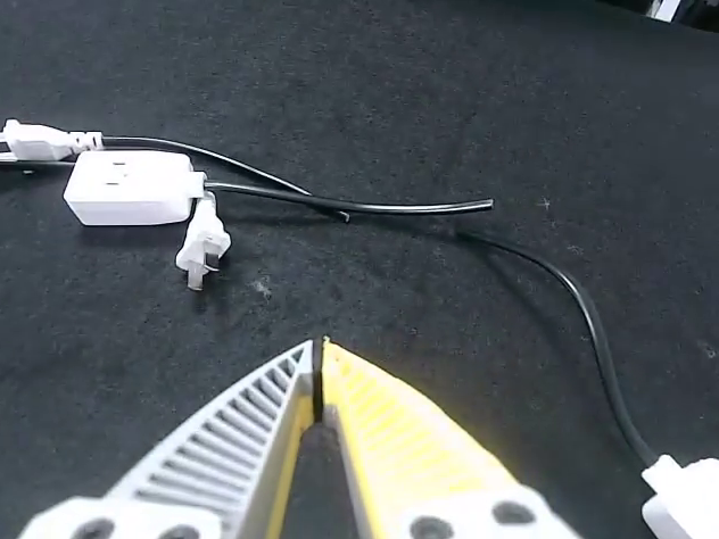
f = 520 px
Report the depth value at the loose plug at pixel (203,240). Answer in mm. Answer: 207 mm
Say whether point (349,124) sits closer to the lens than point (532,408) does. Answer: no
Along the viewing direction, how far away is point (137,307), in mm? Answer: 207 mm
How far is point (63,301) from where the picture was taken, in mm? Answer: 206 mm
